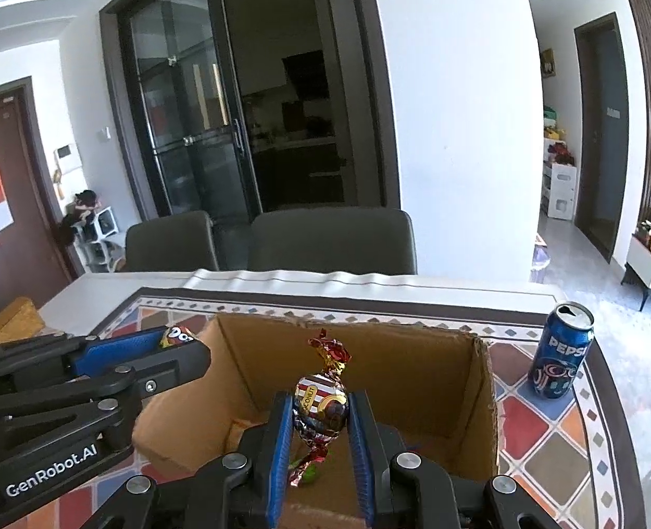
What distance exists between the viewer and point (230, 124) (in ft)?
4.735

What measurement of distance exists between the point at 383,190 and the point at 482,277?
58.1cm

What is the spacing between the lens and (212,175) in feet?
5.443

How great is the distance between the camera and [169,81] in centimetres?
143.3

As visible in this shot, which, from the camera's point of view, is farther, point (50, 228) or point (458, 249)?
point (50, 228)

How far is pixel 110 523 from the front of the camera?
0.041 meters

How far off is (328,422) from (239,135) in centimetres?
157.8

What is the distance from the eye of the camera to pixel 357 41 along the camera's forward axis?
1.140m

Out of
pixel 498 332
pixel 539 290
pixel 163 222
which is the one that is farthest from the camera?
pixel 163 222

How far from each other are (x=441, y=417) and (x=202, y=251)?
2.546ft

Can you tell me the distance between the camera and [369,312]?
0.512m

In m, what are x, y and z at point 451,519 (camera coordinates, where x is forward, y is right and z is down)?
(0.047, 0.027, 0.051)

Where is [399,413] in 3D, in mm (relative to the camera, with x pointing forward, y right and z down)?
(273, 71, 138)

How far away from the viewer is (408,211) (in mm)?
1292

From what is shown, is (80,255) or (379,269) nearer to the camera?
(379,269)

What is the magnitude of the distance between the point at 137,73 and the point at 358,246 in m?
1.796

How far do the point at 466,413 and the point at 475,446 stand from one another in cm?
4.6

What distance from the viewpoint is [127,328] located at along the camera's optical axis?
57.2 cm

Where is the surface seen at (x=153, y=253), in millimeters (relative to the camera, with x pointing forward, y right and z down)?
(899, -532, -51)

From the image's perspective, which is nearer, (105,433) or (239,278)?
(105,433)

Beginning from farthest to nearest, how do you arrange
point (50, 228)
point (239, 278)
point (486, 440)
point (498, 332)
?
point (50, 228)
point (239, 278)
point (498, 332)
point (486, 440)

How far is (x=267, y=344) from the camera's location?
278 millimetres
